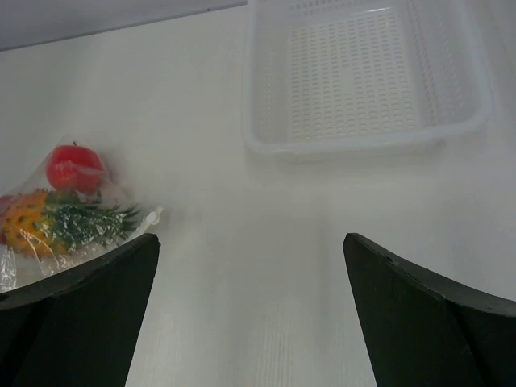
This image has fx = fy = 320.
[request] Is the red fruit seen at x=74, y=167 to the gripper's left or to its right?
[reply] left
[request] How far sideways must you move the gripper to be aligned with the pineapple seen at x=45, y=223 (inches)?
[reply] 10.9 in left
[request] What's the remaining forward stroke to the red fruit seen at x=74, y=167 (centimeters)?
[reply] around 26.0 cm
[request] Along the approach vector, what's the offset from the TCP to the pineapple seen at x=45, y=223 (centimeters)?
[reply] around 16.0 cm
